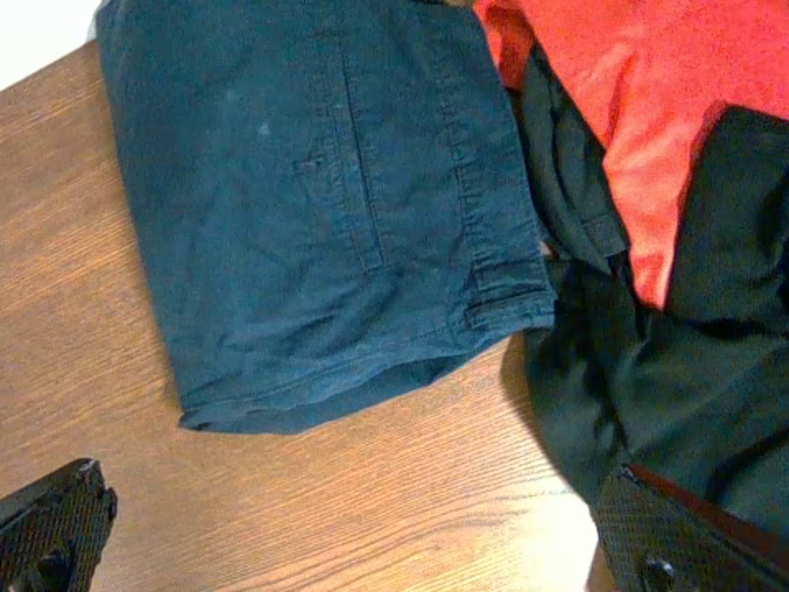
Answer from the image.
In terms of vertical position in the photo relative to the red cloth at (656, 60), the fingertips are further down.
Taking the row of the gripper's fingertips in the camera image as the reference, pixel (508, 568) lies below it.
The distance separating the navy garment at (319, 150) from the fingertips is 24.9cm.
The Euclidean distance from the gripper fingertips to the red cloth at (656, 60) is 32.1cm.
